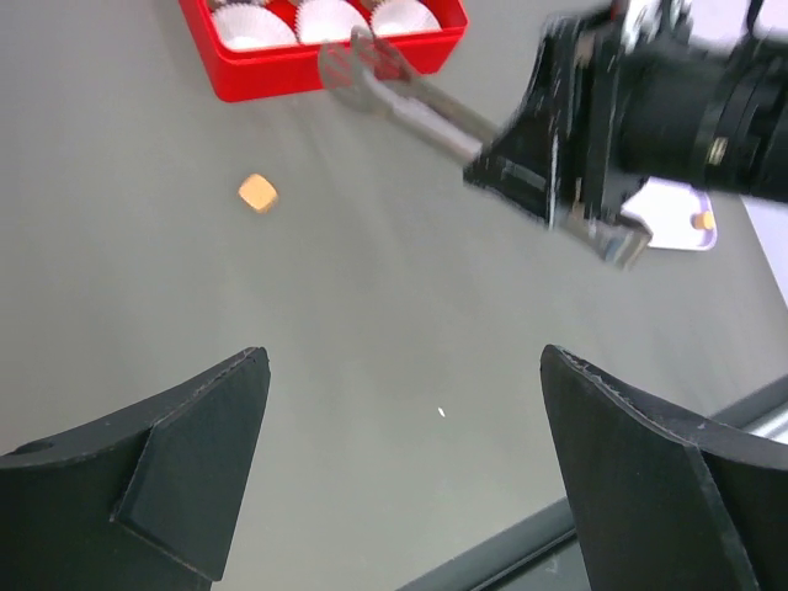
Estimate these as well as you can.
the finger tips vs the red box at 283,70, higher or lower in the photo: Lower
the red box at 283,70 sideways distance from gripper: Left 10.4cm
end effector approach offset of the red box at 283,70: 32.9cm
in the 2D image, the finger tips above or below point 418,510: Above
